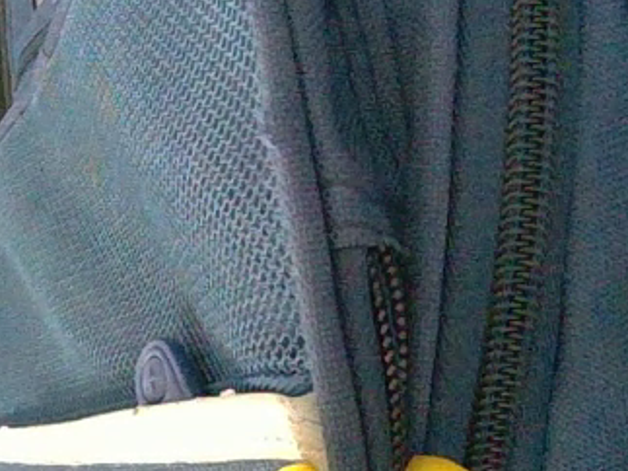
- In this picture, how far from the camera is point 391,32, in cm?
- Approximately 10.4 centimetres.
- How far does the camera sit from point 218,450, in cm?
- Approximately 11.2 centimetres.
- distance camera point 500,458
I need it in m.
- Approximately 0.104 metres.
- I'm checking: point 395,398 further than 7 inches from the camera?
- No.
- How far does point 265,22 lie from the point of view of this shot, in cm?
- Approximately 9.3 centimetres.
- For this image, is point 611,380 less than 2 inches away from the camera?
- No.
